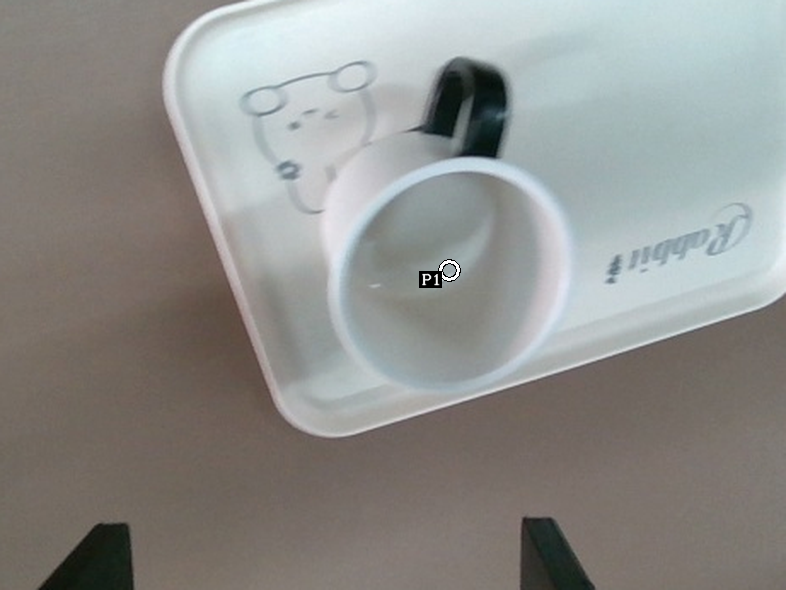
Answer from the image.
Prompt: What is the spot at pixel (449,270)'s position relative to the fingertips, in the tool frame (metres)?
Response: Right: 0.049 m; up: 0.054 m; forward: 0.181 m

